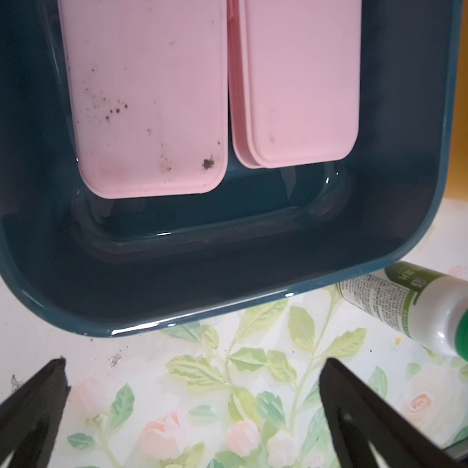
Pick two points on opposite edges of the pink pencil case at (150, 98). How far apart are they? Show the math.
Physical size ≈ 8.8 cm
Endpoints: (70, 99), (227, 98)
Size in the image = √((227 - 70)² + (99 - 98)²) = 157 px
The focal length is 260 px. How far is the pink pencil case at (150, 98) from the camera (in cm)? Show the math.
Distance = focal length · physical size / size in the image = 260 · 8.8 / 157 = 14.6 cm
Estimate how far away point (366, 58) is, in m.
0.19
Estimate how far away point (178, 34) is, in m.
0.15
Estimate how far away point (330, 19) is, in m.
0.17
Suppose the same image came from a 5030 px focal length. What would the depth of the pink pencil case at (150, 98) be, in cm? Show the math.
Distance = focal length · physical size / size in the image = 5030 · 8.8 / 157 = 281.9 cm
